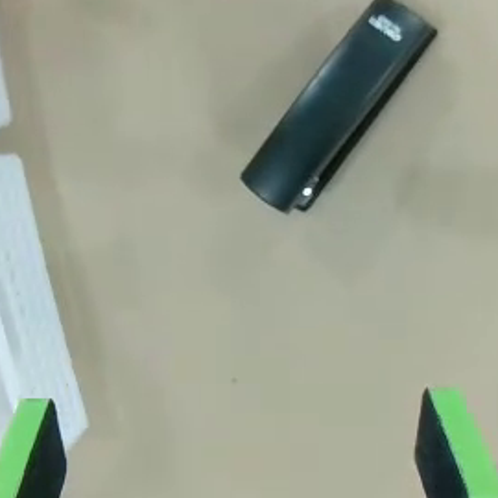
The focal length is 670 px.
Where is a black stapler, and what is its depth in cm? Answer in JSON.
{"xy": [338, 104], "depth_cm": 30.3}
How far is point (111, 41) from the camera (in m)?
0.385
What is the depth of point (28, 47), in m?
0.406
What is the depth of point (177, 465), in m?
0.426
